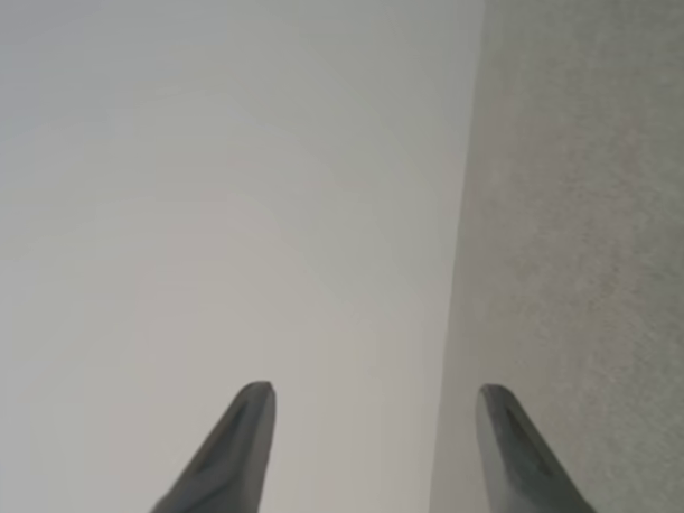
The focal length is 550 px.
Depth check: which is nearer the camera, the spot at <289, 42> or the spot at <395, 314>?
The spot at <289, 42> is closer to the camera.
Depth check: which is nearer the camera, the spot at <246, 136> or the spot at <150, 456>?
The spot at <246, 136> is closer to the camera.
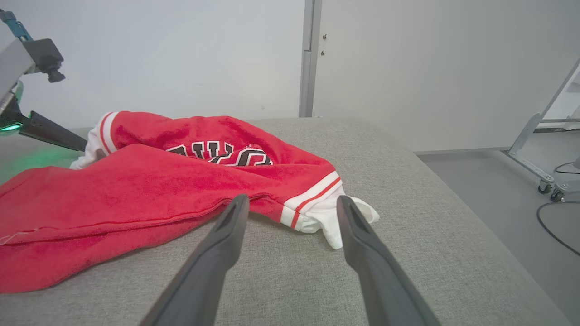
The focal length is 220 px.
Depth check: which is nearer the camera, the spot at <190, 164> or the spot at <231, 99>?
The spot at <190, 164> is closer to the camera.
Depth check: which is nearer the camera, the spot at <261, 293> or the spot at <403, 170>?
The spot at <261, 293> is closer to the camera.
